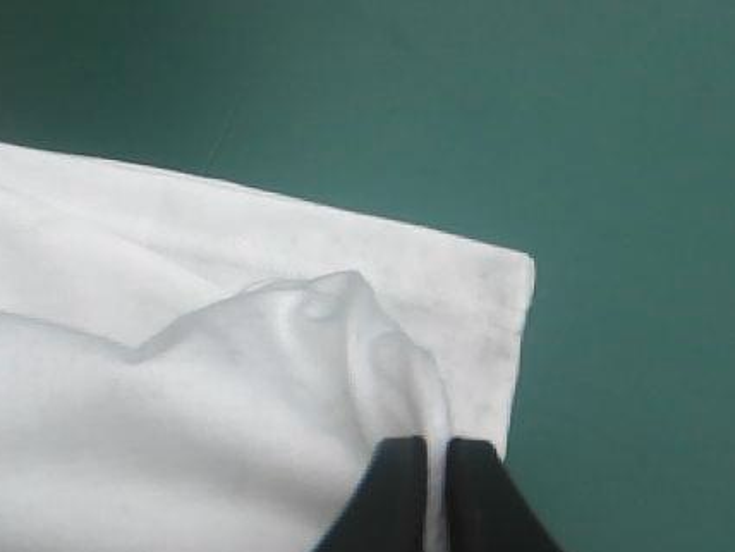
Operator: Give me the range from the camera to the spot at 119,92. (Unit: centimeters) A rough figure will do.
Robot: 28 cm
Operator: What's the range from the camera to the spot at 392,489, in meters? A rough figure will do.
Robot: 0.10 m
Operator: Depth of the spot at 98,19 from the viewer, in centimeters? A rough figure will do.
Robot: 29 cm
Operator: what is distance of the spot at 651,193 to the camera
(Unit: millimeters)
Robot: 273 mm
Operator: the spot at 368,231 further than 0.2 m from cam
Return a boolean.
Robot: True
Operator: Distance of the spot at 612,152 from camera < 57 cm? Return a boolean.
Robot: True
